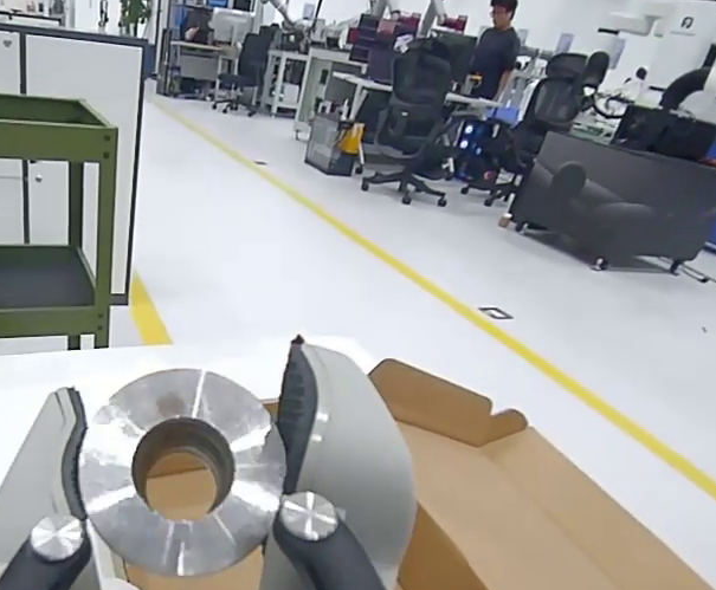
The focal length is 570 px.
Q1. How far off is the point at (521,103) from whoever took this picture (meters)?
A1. 5.4 m.

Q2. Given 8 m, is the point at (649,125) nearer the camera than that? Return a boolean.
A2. True

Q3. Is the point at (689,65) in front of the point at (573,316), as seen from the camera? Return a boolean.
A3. False

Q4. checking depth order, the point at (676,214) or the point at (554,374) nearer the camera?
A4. The point at (554,374).

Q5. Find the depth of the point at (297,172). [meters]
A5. 4.6 m.

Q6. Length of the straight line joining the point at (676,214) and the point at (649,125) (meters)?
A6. 0.5 m.

